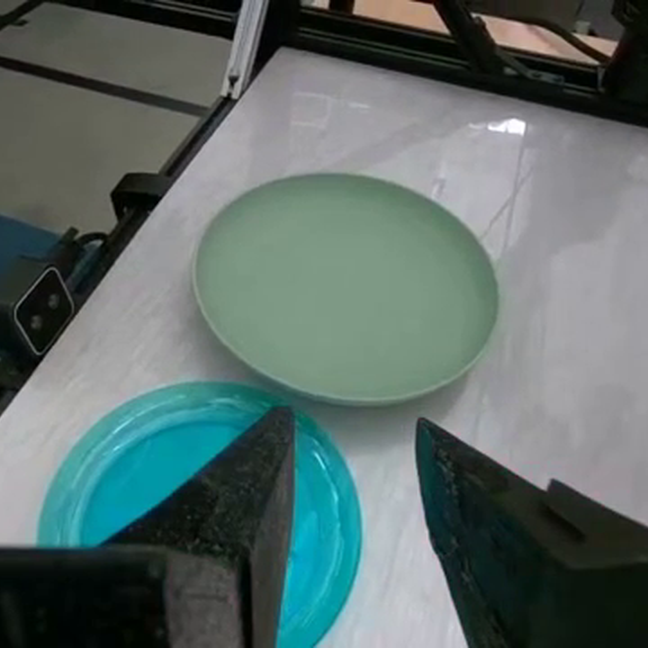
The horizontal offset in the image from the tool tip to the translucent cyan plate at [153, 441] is 8.6 cm left.
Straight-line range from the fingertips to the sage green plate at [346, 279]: 29.8 cm.
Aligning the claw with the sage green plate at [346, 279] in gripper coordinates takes 2.5 cm right and 5.5 cm down.
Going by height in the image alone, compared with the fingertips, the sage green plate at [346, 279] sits higher.
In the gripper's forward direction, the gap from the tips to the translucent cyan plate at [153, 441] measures 17.9 cm.
